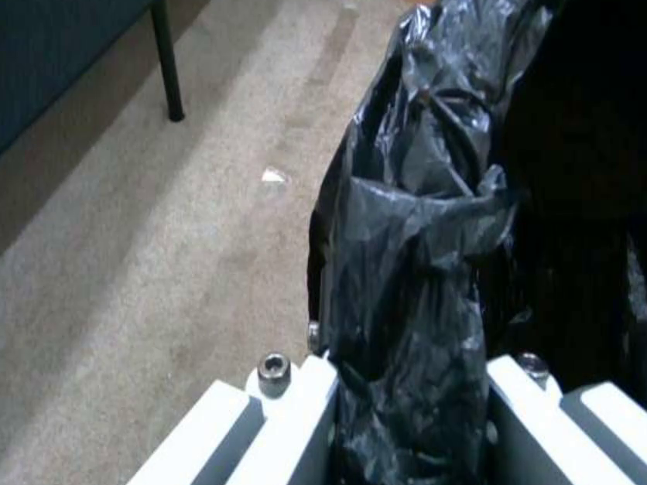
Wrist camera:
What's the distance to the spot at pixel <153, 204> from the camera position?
613 mm.
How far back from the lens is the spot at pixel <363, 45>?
922 mm.
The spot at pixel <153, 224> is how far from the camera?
592 mm.
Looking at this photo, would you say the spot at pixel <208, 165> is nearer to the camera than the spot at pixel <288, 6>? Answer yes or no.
Yes.
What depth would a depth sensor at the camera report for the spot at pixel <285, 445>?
71 mm.
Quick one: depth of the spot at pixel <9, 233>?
554 mm.
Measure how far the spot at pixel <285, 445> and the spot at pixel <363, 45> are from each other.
940 mm.
